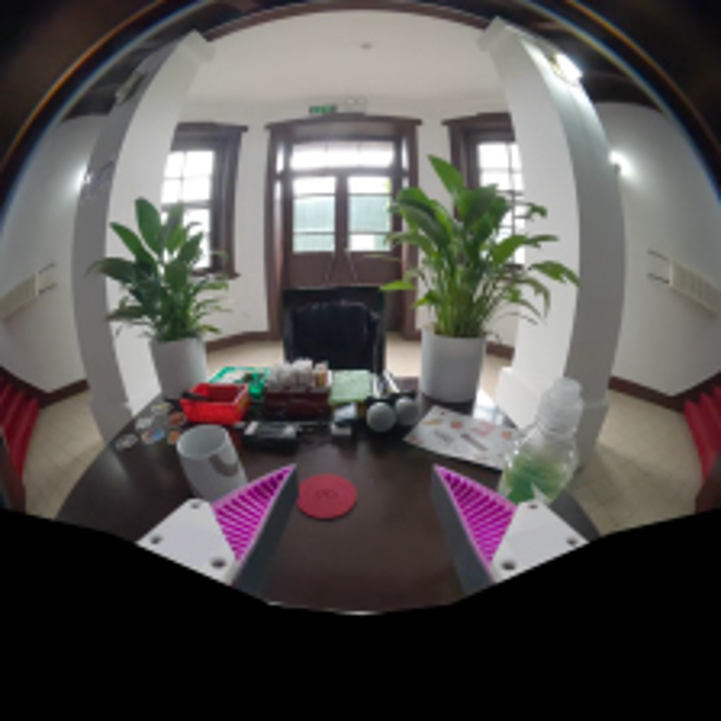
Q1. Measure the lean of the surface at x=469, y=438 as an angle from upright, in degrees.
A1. 87

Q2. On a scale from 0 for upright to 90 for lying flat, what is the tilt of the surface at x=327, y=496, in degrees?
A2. 89

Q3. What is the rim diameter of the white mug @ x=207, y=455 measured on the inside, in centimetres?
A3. 7.8

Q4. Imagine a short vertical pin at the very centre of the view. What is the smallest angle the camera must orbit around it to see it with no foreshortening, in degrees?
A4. 22

